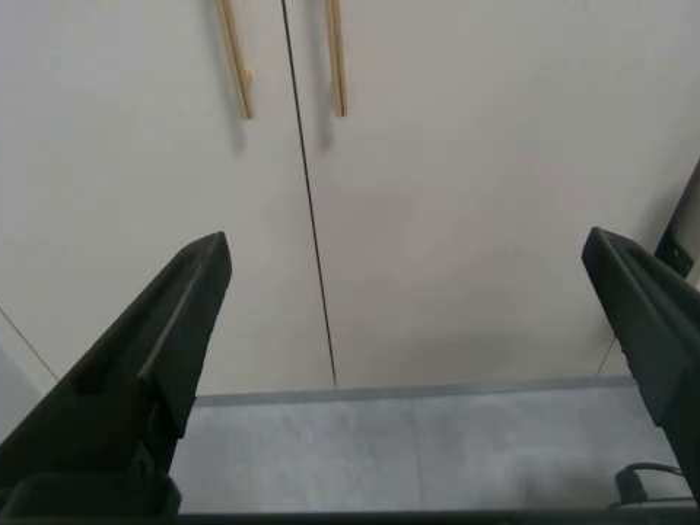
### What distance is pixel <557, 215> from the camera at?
47.8 cm

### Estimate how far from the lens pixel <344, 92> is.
39.0 cm

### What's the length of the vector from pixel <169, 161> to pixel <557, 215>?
38.0 cm

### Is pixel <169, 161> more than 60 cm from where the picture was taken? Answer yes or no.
no

